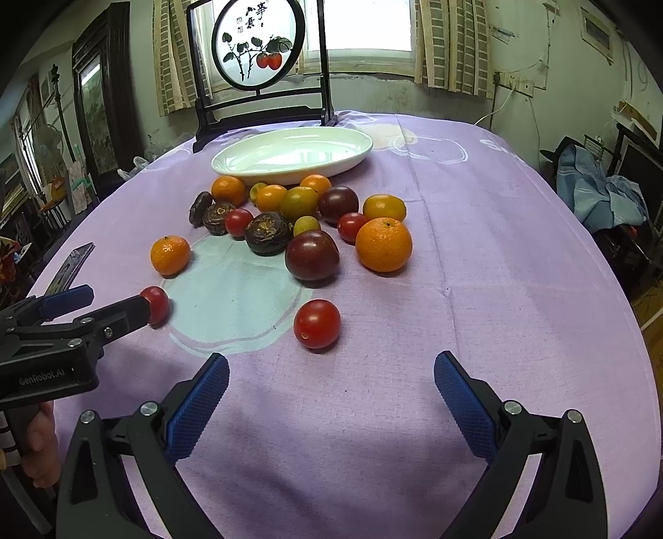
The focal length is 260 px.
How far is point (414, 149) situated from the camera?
1.264 feet

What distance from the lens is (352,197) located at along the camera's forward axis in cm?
23.3

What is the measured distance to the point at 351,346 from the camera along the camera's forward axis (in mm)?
160

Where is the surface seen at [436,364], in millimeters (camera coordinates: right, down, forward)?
(51, 40, 114)

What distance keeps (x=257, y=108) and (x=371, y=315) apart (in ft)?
4.268

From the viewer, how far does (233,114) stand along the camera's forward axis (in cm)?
105.3

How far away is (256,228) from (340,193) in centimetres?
8.5

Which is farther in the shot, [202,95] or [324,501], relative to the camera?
[202,95]

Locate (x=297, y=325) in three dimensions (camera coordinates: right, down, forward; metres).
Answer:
(-0.021, 0.026, 0.151)

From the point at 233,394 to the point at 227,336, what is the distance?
0.044 m

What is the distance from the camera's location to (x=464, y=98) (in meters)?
0.810

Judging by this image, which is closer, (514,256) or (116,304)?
(116,304)

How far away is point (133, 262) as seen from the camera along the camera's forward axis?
0.237m

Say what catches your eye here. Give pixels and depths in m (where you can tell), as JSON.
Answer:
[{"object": "big orange", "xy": [383, 244], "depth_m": 0.184}, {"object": "dark plum", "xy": [312, 255], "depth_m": 0.179}, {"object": "blue cloth", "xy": [601, 191]}]

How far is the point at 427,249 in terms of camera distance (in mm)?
219

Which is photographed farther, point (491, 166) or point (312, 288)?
point (491, 166)

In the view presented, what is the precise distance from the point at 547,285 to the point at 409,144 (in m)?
0.346

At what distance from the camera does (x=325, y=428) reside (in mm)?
124
